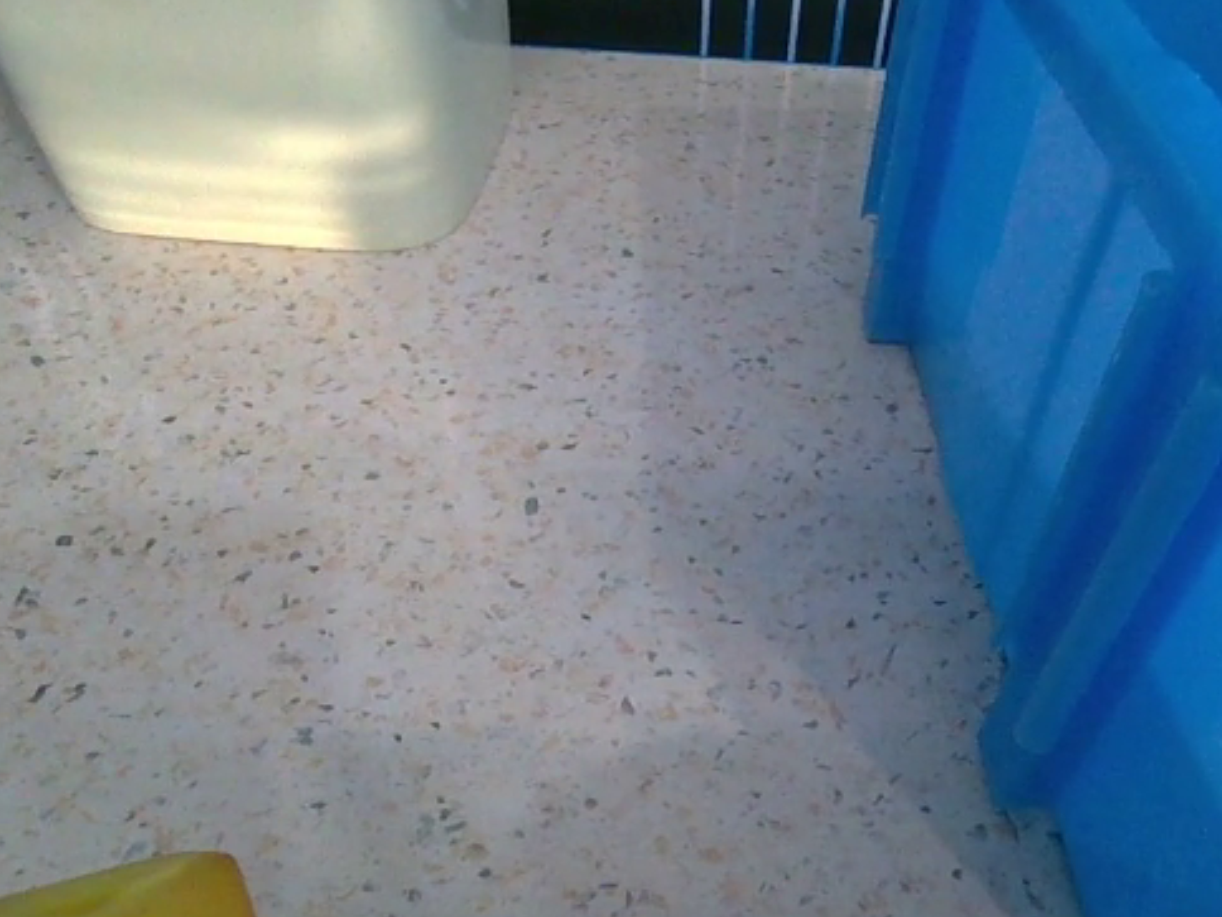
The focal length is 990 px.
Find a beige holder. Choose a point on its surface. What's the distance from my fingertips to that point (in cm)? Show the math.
Where the fingertips would meet: pixel (735, 915), depth: about 9.3 cm
Beige holder: pixel (243, 77), depth: about 25.5 cm
Forward = object depth - fingertip depth = 25.5 - 9.3 = 16.2 cm
Right of the fingertips: about -12.7 cm
Down from the fingertips: about -15.9 cm
Distance = sqrt(forward^2 + right^2 + down^2) = sqrt(16.2^2 + (-12.7)^2 + (-15.9)^2) = 26.0 cm
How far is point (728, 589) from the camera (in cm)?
21.0
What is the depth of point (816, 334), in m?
0.27
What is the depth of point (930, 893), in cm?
16.9
